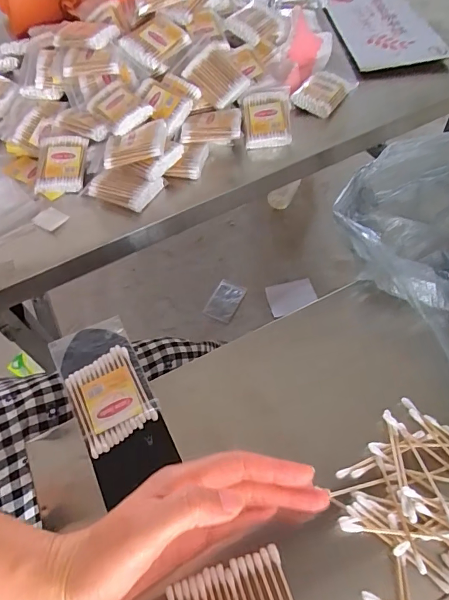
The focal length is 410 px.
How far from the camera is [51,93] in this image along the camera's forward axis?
55.6cm

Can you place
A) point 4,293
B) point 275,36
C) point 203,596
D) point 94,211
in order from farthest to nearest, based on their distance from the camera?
point 275,36
point 94,211
point 4,293
point 203,596

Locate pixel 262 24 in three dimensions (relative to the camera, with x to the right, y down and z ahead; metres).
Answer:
(0.054, -0.395, 0.594)

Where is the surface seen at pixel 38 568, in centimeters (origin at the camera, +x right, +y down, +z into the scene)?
(-9.4, 13.6, 21.0)

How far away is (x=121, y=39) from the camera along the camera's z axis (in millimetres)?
519

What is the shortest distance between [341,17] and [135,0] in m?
0.372

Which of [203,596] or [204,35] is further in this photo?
[204,35]

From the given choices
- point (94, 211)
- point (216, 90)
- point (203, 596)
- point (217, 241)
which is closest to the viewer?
point (203, 596)

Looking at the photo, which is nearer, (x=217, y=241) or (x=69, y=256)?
(x=69, y=256)

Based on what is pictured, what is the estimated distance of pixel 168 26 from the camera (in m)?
0.533

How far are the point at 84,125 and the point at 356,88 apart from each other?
372 mm

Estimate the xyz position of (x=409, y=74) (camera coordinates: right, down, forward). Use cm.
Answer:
(26.6, -32.3, 59.5)

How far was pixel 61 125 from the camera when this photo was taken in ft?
1.724

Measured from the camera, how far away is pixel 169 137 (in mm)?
493

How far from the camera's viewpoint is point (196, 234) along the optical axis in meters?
1.134

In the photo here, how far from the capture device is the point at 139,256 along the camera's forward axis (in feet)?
3.560

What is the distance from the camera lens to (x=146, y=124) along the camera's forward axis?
491 millimetres

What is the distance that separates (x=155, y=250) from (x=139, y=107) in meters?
0.616

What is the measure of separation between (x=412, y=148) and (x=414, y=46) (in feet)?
1.002

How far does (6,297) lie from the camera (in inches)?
17.51

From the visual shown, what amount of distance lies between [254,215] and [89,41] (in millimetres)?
635

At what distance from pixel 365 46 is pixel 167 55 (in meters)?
0.323

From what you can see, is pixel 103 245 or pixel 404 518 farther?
pixel 103 245
